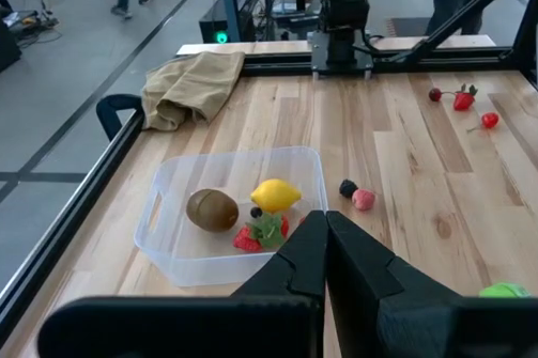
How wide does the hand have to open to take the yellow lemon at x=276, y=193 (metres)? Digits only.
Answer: 0.046
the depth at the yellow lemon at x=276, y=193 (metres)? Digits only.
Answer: 0.429
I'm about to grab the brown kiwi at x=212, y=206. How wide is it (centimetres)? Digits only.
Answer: 6.3
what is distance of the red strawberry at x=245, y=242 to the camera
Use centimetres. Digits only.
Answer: 41.2
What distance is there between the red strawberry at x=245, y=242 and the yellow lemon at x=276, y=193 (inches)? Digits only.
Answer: 2.7
